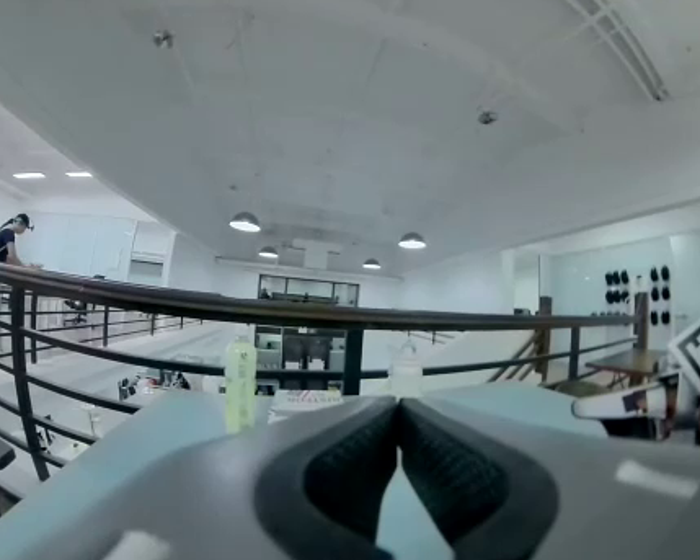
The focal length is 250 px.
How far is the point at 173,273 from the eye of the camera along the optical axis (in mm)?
5125

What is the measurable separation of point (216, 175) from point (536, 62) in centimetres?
543.1

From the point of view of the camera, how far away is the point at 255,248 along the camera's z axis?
23.930ft

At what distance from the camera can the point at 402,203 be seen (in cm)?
540.0

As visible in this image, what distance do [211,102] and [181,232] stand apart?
10.138 ft

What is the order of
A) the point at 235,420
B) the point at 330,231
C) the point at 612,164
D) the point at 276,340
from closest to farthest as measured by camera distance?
the point at 235,420
the point at 612,164
the point at 330,231
the point at 276,340

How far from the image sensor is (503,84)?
81.69 inches

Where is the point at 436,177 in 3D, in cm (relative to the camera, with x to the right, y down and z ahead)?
(160.6, -199.4, 430.5)

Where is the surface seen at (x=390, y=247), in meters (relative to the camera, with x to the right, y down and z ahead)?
(1.252, -1.022, 7.544)

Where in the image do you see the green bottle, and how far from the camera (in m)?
(240, 382), 0.466 m

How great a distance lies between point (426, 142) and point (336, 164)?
1.69m

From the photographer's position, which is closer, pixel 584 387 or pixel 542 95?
pixel 584 387

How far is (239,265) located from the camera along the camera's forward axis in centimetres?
744.1

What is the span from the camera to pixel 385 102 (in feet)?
9.35

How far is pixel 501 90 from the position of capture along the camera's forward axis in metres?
2.17

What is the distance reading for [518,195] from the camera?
134.03 inches

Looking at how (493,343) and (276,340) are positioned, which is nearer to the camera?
(493,343)

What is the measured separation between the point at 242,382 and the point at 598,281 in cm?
593.9
